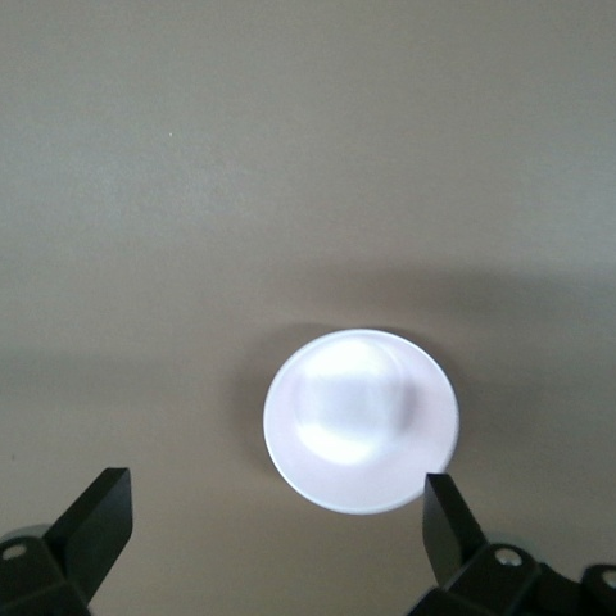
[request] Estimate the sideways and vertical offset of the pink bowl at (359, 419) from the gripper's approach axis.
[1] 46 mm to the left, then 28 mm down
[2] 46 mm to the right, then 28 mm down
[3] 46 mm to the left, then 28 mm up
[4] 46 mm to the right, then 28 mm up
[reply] [2] 46 mm to the right, then 28 mm down
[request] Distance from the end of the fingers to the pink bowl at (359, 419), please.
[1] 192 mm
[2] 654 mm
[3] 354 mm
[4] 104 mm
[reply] [1] 192 mm
